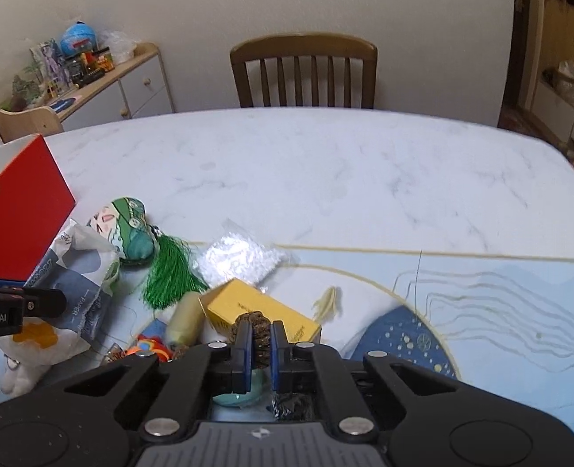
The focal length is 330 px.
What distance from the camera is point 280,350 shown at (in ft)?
0.336

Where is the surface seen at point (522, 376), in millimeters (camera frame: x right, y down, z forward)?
(174, 99, 178)

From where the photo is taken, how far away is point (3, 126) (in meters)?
0.561

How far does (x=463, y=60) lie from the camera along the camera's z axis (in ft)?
3.040

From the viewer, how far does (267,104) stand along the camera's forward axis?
40.96 inches

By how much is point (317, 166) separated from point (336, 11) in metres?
0.829

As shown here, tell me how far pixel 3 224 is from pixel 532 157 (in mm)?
668

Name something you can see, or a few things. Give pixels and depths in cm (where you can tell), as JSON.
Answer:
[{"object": "yellow box", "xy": [263, 309]}, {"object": "tissue pack", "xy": [85, 290], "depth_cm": 19.9}]

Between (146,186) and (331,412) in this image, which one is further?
(146,186)

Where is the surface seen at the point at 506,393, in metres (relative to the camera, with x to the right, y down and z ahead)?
(0.155, 0.106, 0.172)

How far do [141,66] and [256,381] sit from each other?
3.496ft

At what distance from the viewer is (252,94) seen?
3.375 feet

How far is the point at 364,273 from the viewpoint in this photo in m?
0.259

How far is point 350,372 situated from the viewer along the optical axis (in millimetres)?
85

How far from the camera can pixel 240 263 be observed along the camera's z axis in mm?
256

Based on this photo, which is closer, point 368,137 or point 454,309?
point 454,309

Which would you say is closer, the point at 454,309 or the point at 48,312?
the point at 48,312

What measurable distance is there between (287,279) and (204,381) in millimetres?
186
